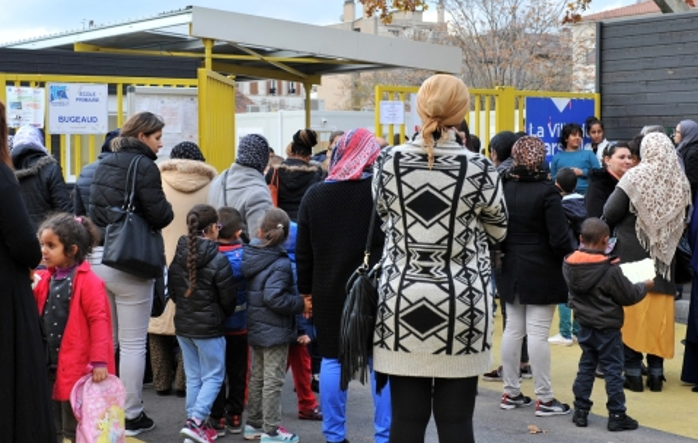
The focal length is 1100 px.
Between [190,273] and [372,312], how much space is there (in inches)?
79.6

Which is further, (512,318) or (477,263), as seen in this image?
(512,318)

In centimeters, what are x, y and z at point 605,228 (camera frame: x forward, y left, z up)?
(686, -160, -4)

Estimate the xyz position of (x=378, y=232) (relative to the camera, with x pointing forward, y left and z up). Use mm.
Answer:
(5688, -151, -56)

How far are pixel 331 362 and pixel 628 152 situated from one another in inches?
136

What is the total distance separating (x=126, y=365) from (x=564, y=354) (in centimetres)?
429

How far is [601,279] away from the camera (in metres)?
6.76

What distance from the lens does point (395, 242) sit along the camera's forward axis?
449 centimetres

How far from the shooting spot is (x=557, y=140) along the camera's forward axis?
13098 millimetres

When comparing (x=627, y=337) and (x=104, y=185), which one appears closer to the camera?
(x=104, y=185)

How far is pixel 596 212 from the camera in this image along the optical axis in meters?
8.81

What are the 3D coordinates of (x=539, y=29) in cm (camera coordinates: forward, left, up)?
(4216, -731, 734)

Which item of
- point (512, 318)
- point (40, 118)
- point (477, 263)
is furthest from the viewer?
point (40, 118)

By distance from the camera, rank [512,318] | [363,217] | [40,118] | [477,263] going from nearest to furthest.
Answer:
1. [477,263]
2. [363,217]
3. [512,318]
4. [40,118]

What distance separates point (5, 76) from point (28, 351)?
4744 mm

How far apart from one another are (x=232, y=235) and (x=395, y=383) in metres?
2.29

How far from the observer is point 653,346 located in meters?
7.87

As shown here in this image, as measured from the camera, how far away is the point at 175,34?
13.7 meters

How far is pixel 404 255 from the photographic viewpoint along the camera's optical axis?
445 cm

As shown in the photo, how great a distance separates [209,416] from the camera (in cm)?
653

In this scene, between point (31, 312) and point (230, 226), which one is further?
point (230, 226)

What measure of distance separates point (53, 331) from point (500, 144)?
4.51 meters

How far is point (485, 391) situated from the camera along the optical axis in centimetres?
800
